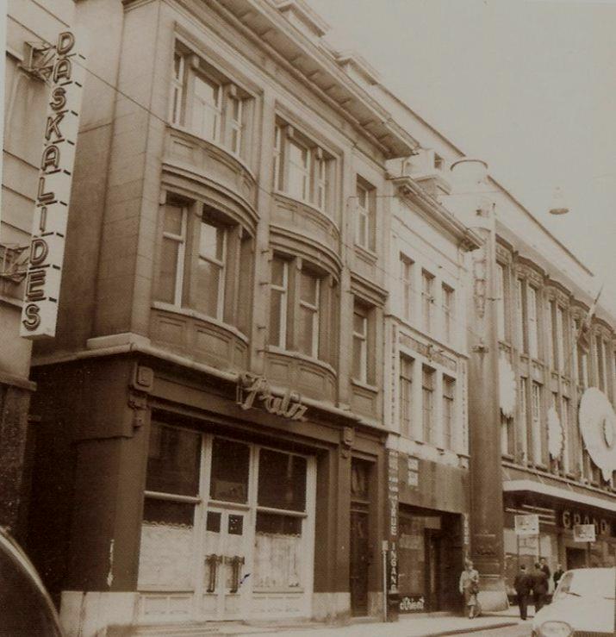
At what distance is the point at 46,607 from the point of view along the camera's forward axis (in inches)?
113

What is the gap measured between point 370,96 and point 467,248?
321 inches

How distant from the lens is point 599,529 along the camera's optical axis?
3706 cm

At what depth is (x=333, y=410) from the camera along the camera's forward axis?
20047 millimetres

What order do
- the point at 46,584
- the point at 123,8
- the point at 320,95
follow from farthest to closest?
1. the point at 320,95
2. the point at 123,8
3. the point at 46,584

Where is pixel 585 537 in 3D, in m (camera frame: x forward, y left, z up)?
(28.42, -8.84, -6.97)

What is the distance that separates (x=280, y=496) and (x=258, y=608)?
243 cm

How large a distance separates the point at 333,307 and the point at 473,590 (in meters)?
9.08

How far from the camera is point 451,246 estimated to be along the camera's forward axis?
2866cm

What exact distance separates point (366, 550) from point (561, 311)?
19058 mm

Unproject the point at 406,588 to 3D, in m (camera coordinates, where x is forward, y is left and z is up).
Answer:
(23.81, -2.62, -7.20)

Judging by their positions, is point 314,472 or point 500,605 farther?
point 500,605

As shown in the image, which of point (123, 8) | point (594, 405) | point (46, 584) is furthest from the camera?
point (594, 405)

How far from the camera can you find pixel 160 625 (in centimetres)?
1573

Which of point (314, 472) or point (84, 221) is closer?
point (84, 221)

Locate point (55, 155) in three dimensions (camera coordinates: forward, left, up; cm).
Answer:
(1349, 382, 246)

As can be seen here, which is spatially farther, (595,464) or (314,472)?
(595,464)

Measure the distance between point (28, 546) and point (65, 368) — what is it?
10.4ft

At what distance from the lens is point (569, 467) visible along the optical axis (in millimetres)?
35969

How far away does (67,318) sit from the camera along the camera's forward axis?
656 inches

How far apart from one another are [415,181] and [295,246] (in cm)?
1074

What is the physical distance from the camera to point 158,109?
1681cm

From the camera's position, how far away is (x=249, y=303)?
730 inches
